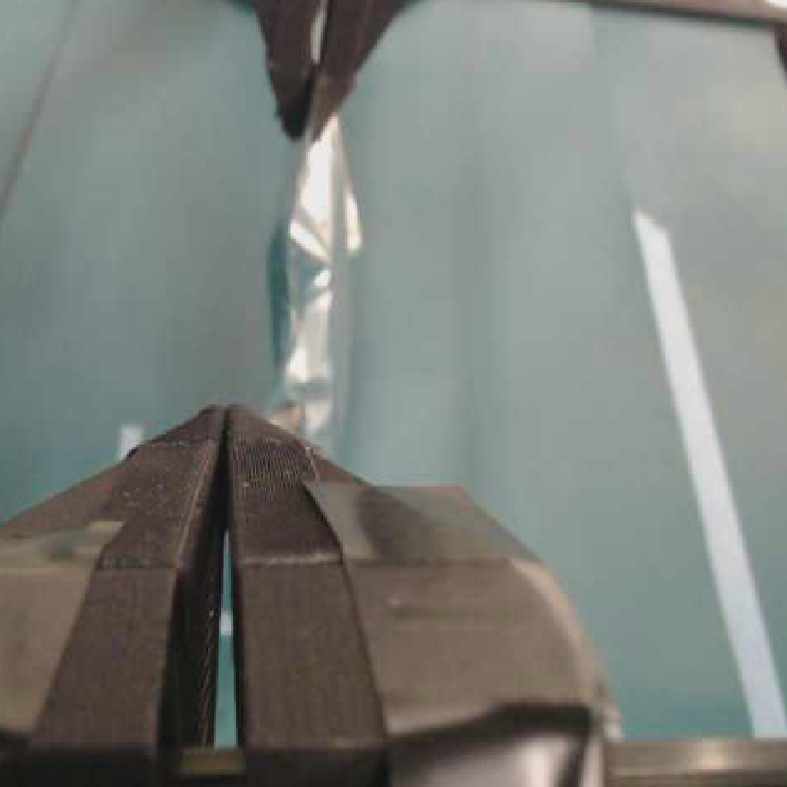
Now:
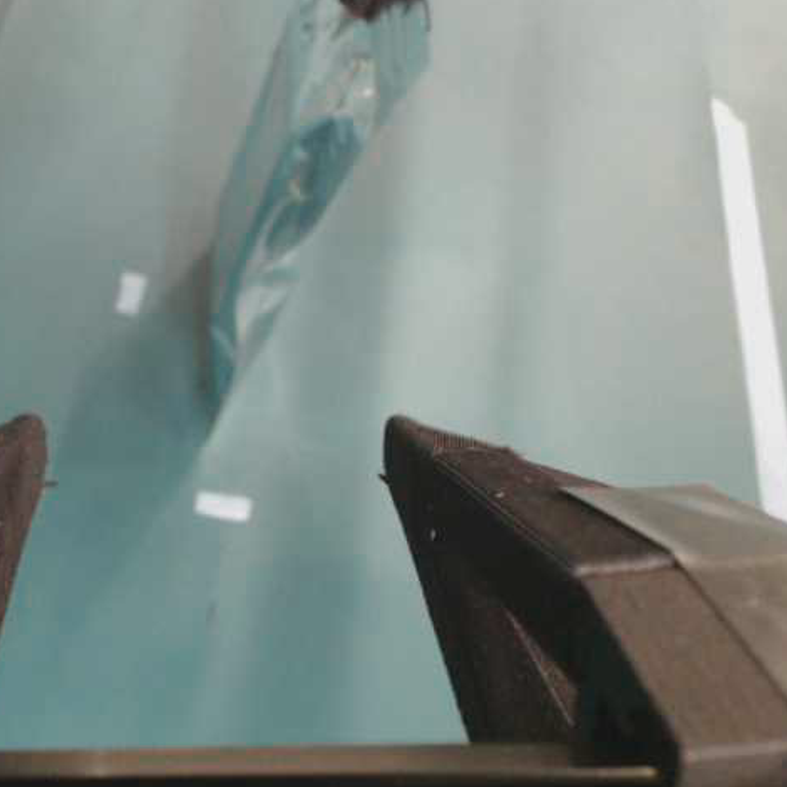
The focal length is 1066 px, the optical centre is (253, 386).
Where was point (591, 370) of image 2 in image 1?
[546, 465]
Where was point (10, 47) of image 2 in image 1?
[9, 241]
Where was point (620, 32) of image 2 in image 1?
[545, 165]
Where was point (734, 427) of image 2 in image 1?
[681, 502]
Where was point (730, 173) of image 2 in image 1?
[657, 277]
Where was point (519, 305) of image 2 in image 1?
[476, 414]
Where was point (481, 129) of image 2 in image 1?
[428, 264]
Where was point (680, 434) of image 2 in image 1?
[633, 513]
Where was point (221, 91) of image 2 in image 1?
[196, 257]
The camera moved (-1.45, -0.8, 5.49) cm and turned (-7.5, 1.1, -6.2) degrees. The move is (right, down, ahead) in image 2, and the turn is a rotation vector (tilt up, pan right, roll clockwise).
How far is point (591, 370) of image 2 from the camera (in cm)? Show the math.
In image 1: (546, 465)
Lens distortion: small
With the camera's turn undone = (546, 465) rotated by (7.5, -1.1, 6.2) degrees = (521, 355)
Parallax in x = 521 - 591 = -70 px
Pixels from centre = 521 - 253 = 268 px
Depth = (focal length * move right - pixels from centre * move ahead) / parallax = (1066 * (-1.45) - 268 * 5.49) / (-70) = (-1545.7 - 1471.32) / (-70) = -3017.02 / (-70) = 43.1 cm
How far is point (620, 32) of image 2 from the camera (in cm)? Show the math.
In image 1: (545, 165)
Lens distortion: small
With the camera's turn undone = (545, 165) rotated by (7.5, -1.1, 6.2) degrees = (563, 50)
Parallax in x = 563 - 620 = -57 px
Pixels from centre = 563 - 253 = 310 px
Depth = (focal length * move right - pixels from centre * move ahead) / parallax = (1066 * (-1.45) - 310 * 5.49) / (-57) = (-1545.7 - 1701.9) / (-57) = -3247.6 / (-57) = 57.0 cm
